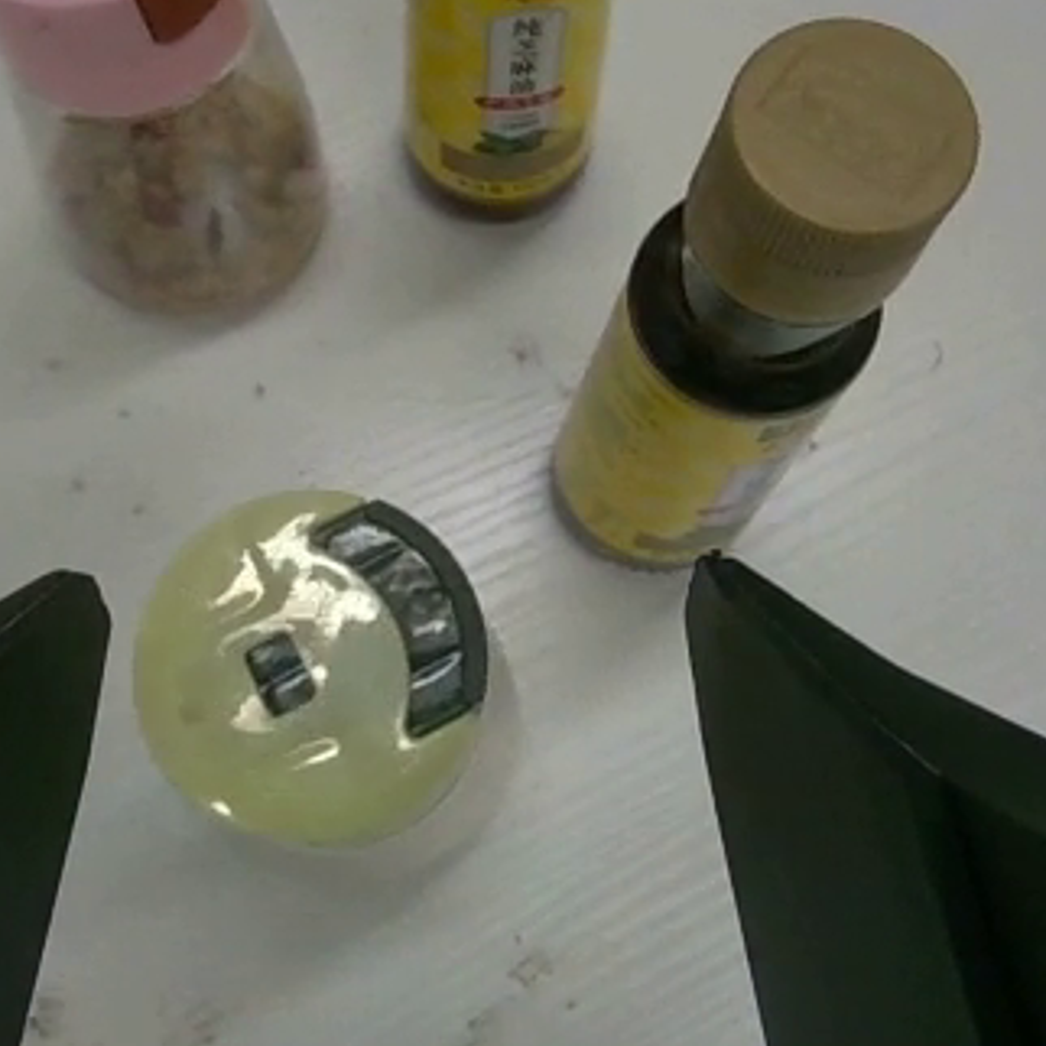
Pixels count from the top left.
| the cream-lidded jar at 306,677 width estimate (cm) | 5 |
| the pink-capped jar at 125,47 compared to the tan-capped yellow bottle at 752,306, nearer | tan-capped yellow bottle |
